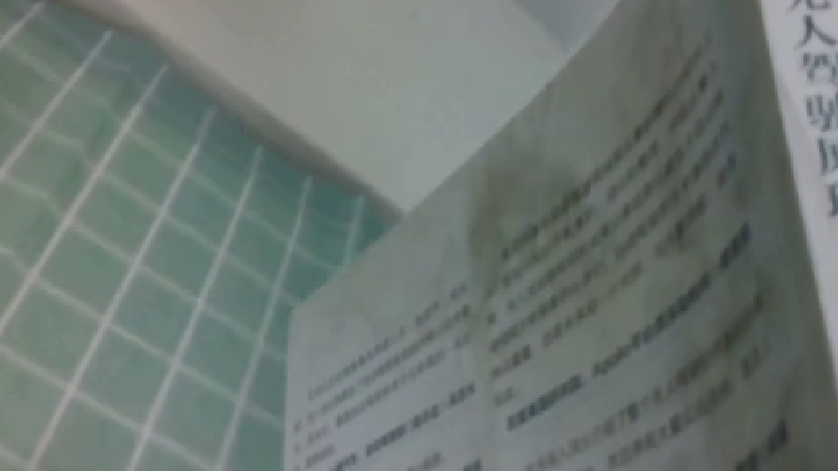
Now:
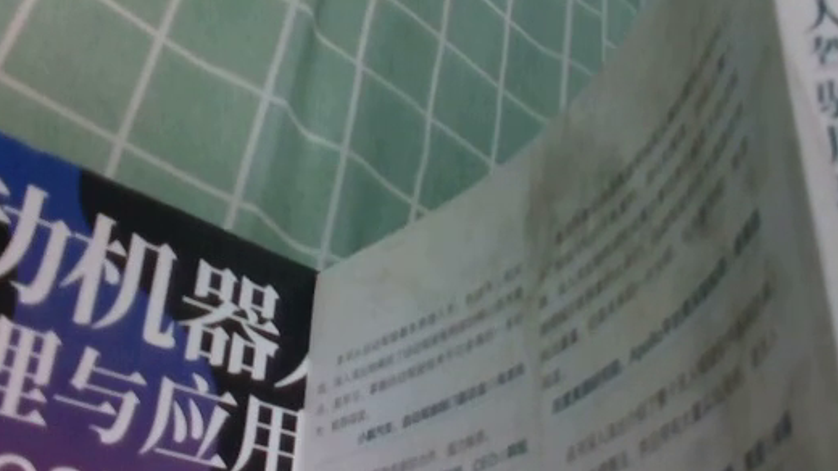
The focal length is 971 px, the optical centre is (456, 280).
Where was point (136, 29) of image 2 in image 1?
out of view
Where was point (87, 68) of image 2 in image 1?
out of view
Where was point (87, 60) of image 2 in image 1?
out of view
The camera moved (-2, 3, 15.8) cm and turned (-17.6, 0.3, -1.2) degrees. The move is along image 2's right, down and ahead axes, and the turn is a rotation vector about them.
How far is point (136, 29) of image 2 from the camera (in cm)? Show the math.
In image 1: out of view, so can't triangulate
Depth ~ 33.4 cm
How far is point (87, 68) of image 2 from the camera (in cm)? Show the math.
In image 1: out of view, so can't triangulate
Depth ~ 31.5 cm
